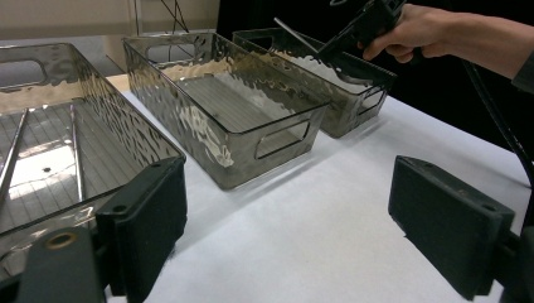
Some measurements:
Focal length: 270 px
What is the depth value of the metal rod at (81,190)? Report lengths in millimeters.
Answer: 256
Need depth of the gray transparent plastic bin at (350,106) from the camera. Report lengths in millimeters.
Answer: 379
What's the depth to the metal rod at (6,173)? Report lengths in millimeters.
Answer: 256
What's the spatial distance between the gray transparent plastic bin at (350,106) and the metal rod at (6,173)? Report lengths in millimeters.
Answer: 391
